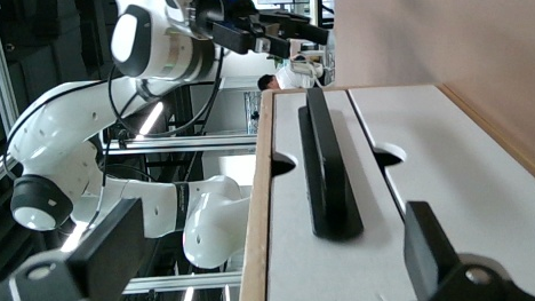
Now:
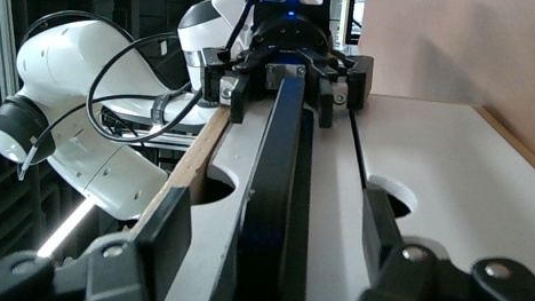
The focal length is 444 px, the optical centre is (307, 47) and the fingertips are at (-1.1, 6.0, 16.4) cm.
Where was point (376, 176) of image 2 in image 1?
[377, 143]
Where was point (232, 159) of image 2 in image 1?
[286, 146]
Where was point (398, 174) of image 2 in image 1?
[390, 139]
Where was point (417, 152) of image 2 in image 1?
[398, 122]
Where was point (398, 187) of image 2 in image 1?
[392, 147]
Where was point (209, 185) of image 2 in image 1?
[275, 165]
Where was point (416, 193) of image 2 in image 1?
[404, 150]
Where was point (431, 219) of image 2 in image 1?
[417, 165]
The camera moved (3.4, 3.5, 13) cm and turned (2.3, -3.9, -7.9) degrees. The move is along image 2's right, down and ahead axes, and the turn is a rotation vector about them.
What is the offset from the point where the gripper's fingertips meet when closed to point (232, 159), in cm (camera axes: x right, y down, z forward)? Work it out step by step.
Match in image 1: (286, 146)
Lens distortion: small
Corrected for the turn = (286, 146) rotated by (-2.3, 3.9, 7.9) degrees = (301, 163)
Parallax in x = 301 - 232 = 69 px
Pixels from centre = 301 - 307 = -6 px
Depth = (focal length · move right - pixels from centre · move ahead) / parallax = (444 · 3.4 - (-6) · 13) / 69 = (1509.6 - (-78)) / 69 = 1587.6 / 69 = 23.0 cm
Right of the camera = (x - centre x) · depth / focal length = (232 - 307) · 23.0 / 444 = -3.9 cm
Down from the camera = (y - centre y) · depth / focal length = (159 - 47) · 23.0 / 444 = 5.8 cm
From the fingertips = (right, down, depth) - fingertips = (-3.9, 5.8, 23.0) - (-1.1, 6.0, 16.4) = (-2.8, -0.2, 6.6) cm
If I closed now, would that point be between the fingertips? no
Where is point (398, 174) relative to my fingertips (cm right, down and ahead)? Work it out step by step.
Match in image 1: (390, 139)
Lens distortion: small, but the parallax is too slight for a reliable depth
Depth by eye ≈ 22.9 cm
Right of the camera = (x - centre x) · depth / focal length = (398 - 307) · 22.9 / 444 = 4.7 cm
Down from the camera = (y - centre y) · depth / focal length = (174 - 47) · 22.9 / 444 = 6.6 cm
From the fingertips = (right, down, depth) - fingertips = (4.7, 6.6, 22.9) - (-1.1, 6.0, 16.4) = (5.8, 0.6, 6.5) cm
If I closed now, would that point be between the fingertips? no
